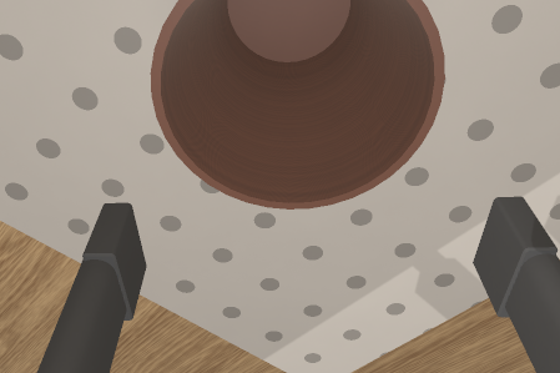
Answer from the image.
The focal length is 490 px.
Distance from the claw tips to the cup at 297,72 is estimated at 4.6 inches.
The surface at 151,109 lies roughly 6.1 inches from the fingertips.
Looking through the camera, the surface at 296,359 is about 15.6 inches away.
